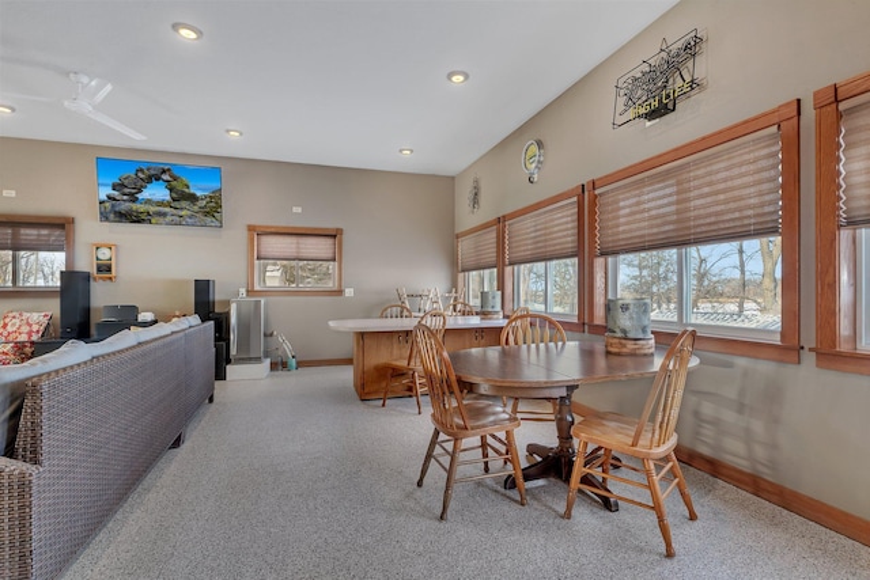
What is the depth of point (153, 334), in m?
2.64
